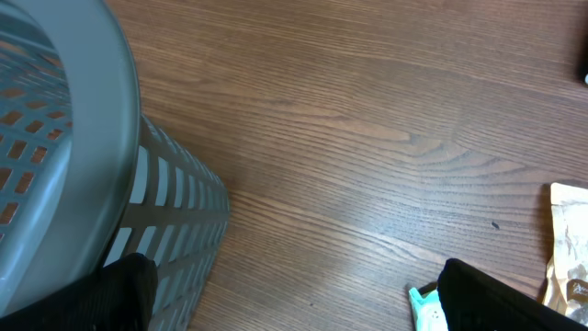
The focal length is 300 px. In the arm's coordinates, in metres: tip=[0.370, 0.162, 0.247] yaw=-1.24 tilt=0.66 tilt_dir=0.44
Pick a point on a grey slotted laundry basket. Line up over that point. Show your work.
Grey slotted laundry basket: at (111, 194)
Spot straight below the gripper: (313, 239)
Error right in the picture ≈ -0.049 m
Error up in the picture ≈ 0.022 m
Picture right, in the arm's axes = (cos(yaw), sin(yaw)) = (cos(-1.24), sin(-1.24)) = (0.325, -0.946)
Picture up, in the arm's axes = (-sin(yaw), cos(yaw)) = (0.946, 0.325)
Move = error right × picture right + error up × picture up = -0.049 × (0.325, -0.946) + 0.022 × (0.946, 0.325) = (0.005, 0.054) m
New position = tip + move = (0.370, 0.162) + (0.005, 0.054) = (0.375, 0.216) m
Length of the move = √(0.005² + 0.054²) = 0.054 m
Lined up to begin with (within 0.02 m)? 0.054 ≥ 0.02, so no
